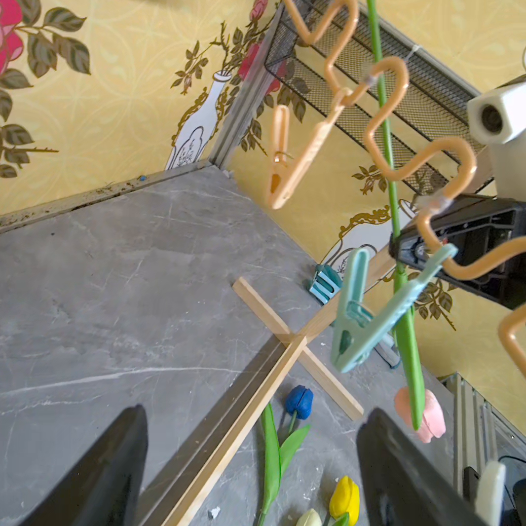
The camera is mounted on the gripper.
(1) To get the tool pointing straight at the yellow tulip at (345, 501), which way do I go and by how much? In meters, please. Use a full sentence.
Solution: In the plane normal to the approach direction, the tool must move to align with the yellow tulip at (345, 501) by 0.116 meters to the right and 0.347 meters down.
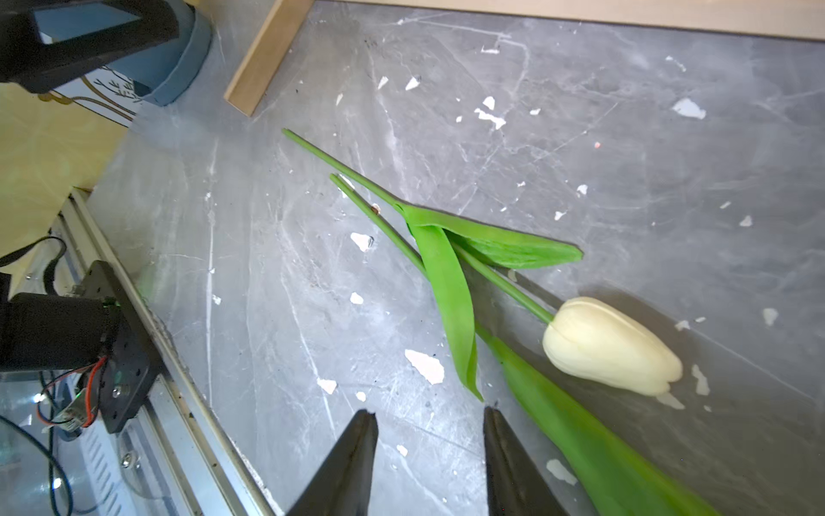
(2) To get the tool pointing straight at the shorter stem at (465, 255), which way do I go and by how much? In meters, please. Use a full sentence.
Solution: In the plane normal to the approach direction, the tool must move to align with the shorter stem at (465, 255) by 0.024 meters to the right and 0.017 meters up.
